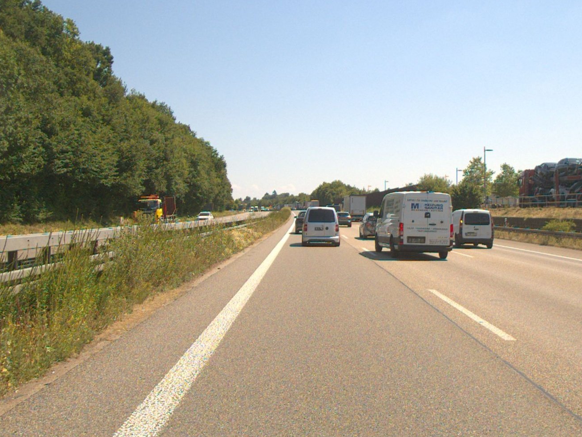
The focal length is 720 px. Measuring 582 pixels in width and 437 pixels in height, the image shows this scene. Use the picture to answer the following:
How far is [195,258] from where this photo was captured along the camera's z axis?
18512 mm

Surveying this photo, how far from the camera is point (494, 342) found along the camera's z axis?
8.85 meters

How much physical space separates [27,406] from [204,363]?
6.60 ft

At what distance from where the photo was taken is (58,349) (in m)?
7.84

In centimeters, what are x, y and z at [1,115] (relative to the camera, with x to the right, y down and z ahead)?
(-2243, -760, 5685)

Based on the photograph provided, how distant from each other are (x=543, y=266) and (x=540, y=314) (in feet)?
38.6

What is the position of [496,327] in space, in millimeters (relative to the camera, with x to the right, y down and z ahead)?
(2888, 1462, 9995)

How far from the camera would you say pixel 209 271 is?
63.5 ft

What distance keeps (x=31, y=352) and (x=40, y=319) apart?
1851 mm

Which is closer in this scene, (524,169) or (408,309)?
(408,309)

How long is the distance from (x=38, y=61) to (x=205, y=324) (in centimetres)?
6399

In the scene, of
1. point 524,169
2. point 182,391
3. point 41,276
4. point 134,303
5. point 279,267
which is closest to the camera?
point 182,391

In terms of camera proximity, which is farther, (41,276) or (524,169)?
(524,169)

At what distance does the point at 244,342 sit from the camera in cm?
858

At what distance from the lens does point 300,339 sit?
9.01 meters

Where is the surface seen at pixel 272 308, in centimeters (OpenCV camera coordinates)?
(-29, 138, 1169)

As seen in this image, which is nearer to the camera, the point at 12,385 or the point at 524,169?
the point at 12,385

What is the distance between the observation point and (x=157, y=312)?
460 inches

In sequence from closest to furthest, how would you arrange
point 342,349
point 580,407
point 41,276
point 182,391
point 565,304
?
1. point 580,407
2. point 182,391
3. point 342,349
4. point 41,276
5. point 565,304

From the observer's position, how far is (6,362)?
23.6 ft

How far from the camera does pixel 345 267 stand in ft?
66.7

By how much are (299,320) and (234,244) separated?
57.9 feet

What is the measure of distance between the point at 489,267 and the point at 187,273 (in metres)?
9.52
